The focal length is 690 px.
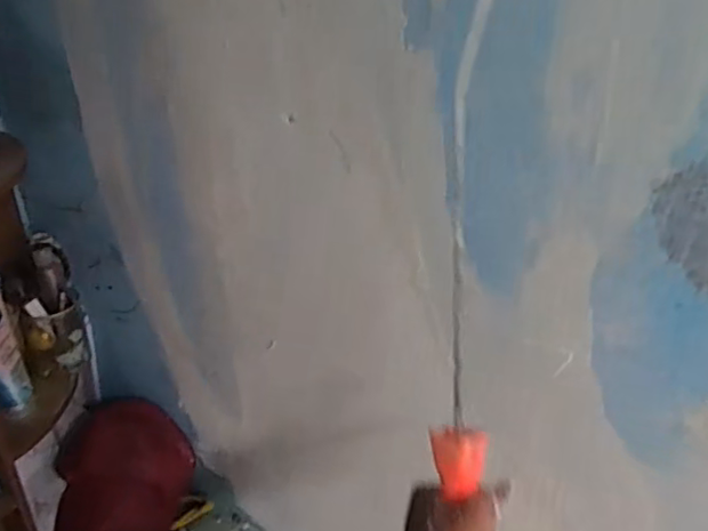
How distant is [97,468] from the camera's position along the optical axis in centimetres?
102.3

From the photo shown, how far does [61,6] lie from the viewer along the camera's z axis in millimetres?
788

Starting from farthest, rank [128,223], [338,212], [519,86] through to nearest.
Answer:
[128,223], [338,212], [519,86]

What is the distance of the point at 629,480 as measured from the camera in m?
0.683

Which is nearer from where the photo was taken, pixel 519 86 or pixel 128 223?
pixel 519 86

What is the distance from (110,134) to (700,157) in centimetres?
64.5

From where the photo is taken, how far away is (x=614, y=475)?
0.690 m

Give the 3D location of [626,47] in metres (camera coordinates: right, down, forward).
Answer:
(0.192, -0.159, 0.514)

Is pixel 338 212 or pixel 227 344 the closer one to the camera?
pixel 338 212

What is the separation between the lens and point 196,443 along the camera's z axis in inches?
42.02

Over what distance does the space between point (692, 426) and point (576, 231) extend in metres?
0.191

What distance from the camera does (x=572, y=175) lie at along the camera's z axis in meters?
0.575

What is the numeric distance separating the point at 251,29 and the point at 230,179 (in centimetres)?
17.8

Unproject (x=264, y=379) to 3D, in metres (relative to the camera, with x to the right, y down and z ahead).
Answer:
(-0.127, 0.151, 0.930)

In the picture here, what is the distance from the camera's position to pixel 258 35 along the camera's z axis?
2.184ft

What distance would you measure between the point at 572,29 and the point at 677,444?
36.6 centimetres

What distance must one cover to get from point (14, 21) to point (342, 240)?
0.560m

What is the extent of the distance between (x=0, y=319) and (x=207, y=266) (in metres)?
0.271

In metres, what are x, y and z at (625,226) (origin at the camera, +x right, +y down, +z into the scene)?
(0.210, -0.033, 0.575)

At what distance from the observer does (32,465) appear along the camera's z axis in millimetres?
1048

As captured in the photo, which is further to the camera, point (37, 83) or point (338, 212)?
point (37, 83)

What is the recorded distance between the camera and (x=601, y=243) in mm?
595

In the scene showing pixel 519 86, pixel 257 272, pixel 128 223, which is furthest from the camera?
pixel 128 223
